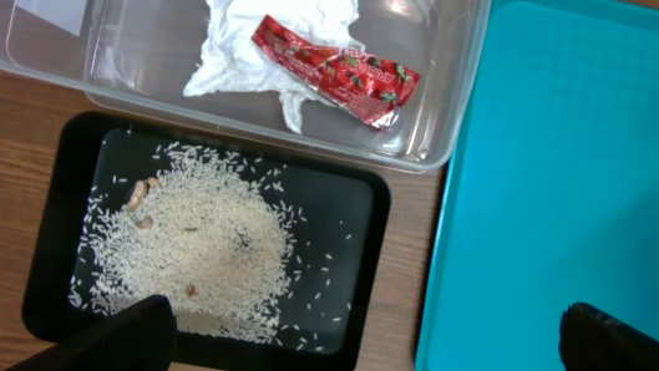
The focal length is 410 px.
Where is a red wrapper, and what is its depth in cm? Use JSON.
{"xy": [366, 82], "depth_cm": 33.8}
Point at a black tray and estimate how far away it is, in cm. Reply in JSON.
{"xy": [341, 194], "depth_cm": 37.5}
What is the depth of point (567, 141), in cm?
39.5
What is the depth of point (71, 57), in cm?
33.0
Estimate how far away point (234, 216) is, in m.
0.365
